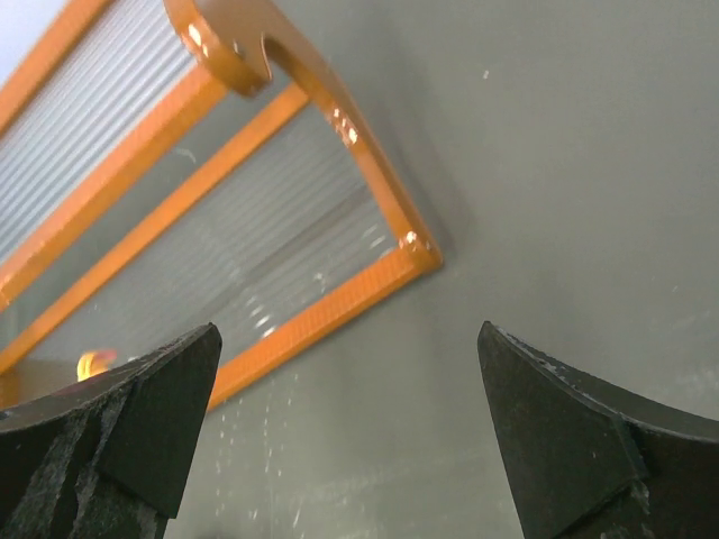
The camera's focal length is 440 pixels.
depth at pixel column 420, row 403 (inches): 9.9
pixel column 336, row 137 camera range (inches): 12.9
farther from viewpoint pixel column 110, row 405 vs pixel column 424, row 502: pixel column 424, row 502
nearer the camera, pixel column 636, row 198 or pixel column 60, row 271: pixel column 636, row 198
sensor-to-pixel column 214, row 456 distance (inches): 12.5
